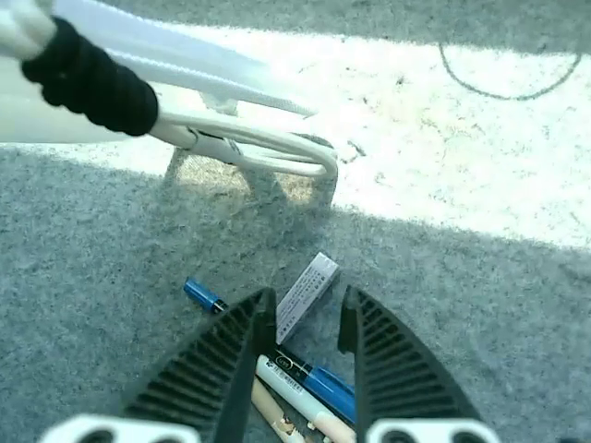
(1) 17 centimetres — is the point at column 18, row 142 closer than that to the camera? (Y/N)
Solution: N
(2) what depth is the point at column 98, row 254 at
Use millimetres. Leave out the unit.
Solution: 304
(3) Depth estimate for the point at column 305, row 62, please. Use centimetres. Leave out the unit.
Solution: 31.3
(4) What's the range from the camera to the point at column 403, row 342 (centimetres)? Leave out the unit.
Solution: 10.1
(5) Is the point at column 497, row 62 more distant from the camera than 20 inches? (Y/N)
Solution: N
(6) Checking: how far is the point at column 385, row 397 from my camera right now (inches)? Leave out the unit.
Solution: 3.3
